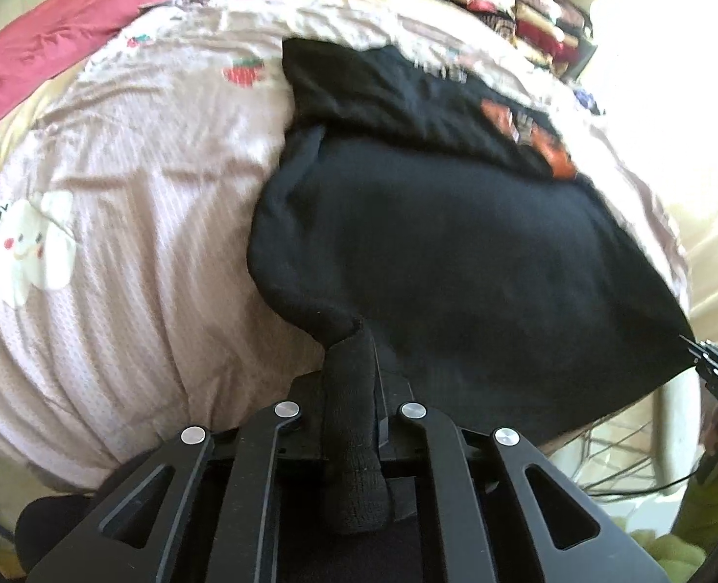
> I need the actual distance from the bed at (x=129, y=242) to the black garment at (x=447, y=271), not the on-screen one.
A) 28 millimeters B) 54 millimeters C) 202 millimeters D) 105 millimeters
C
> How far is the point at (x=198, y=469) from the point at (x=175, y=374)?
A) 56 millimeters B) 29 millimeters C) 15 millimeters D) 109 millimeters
D
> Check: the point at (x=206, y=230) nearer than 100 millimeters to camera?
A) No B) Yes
A
